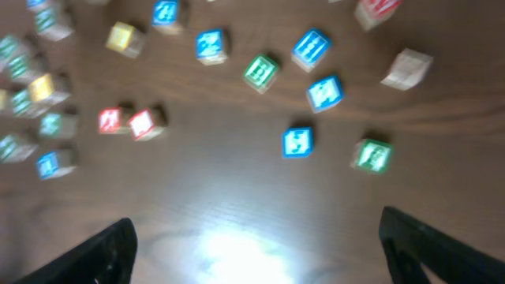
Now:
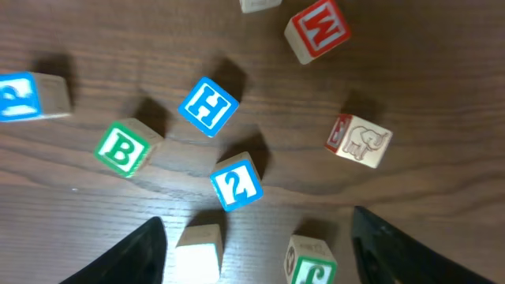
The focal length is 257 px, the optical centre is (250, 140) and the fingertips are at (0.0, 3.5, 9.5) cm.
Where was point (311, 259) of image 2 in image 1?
[373, 144]
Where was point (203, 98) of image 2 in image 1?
[309, 41]
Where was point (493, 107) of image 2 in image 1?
out of view
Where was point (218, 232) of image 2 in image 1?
[309, 131]
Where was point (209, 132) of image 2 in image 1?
[308, 64]
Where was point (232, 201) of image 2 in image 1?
[319, 105]
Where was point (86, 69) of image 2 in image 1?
[239, 33]
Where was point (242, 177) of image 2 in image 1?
[328, 90]
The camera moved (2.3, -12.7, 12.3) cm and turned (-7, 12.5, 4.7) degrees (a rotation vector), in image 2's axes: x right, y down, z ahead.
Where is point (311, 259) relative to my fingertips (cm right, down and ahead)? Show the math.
In image 1: (373, 144)
Lens distortion: small
With the camera's turn undone = (373, 144) rotated by (7, -12.5, -4.7) degrees = (309, 106)
Disparity in y = 106 − 259 = -153 px
Pixels from centre = 106 − 140 = -34 px
Depth = (focal length × move down − pixels from centre × move ahead) ÷ disparity = (257 × (-12.7) − (-34) × 12.3) ÷ (-153) = (-3263.9 − (-418.2)) ÷ (-153) = -2845.7 ÷ (-153) = 18.6 cm
Right of the camera = (x − centre x) × depth ÷ focal length = (311 − 250) × 18.6 ÷ 257 = 4.4 cm
Down from the camera = (y − centre y) × depth ÷ focal length = (259 − 140) × 18.6 ÷ 257 = 8.6 cm
From the fingertips = (right, down, depth) − fingertips = (4.4, 8.6, 18.6) − (0.0, 3.5, 9.5) = (4.4, 5.1, 9.1) cm
Between the fingers? no
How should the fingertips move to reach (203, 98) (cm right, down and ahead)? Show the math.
In image 1: (309, 41)
Lens distortion: small
With the camera's turn undone = (309, 41) rotated by (7, -12.5, -4.7) degrees = (244, 3)
Disparity in y = 3 − 98 = -95 px
Pixels from centre = 3 − 140 = -137 px
Depth = (focal length × move down − pixels from centre × move ahead) ÷ disparity = (257 × (-12.7) − (-137) × 12.3) ÷ (-95) = (-3263.9 − (-1685.1)) ÷ (-95) = -1578.8 ÷ (-95) = 16.6 cm
Right of the camera = (x − centre x) × depth ÷ focal length = (203 − 250) × 16.6 ÷ 257 = -3.0 cm
Down from the camera = (y − centre y) × depth ÷ focal length = (98 − 140) × 16.6 ÷ 257 = -2.7 cm
From the fingertips = (right, down, depth) − fingertips = (-3.0, -2.7, 16.6) − (0.0, 3.5, 9.5) = (-3.0, -6.2, 7.1) cm
Between the fingers? no
